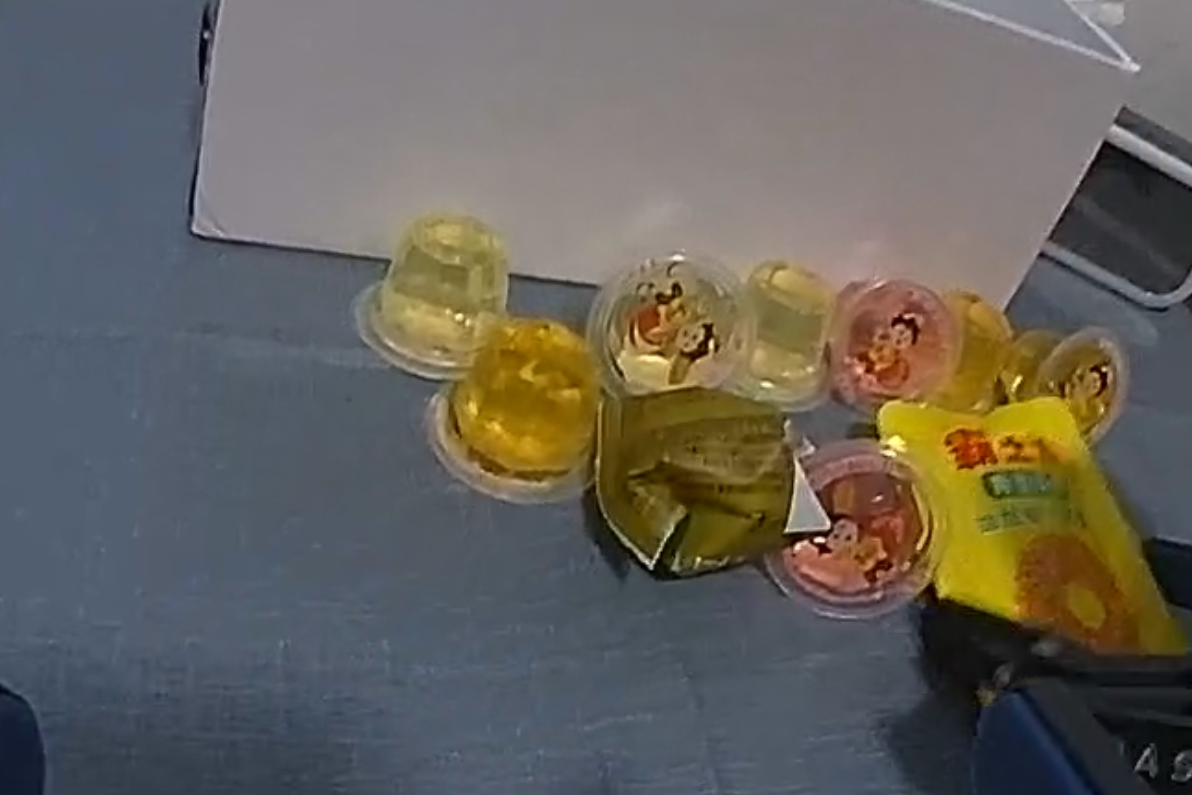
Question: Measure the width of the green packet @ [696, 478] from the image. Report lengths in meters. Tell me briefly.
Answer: The real-world width of the green packet @ [696, 478] is close to 0.048 m.

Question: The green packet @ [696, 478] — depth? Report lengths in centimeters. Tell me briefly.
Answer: In this image, the depth of the green packet @ [696, 478] is roughly 26.0 cm.

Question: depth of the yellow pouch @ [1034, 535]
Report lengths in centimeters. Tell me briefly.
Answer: The yellow pouch @ [1034, 535] appears at a camera distance of 29.1 cm.

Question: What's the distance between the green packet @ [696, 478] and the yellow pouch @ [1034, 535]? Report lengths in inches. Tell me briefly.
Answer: The yellow pouch @ [1034, 535] lies at a distance from the green packet @ [696, 478] of about 4.3 in.

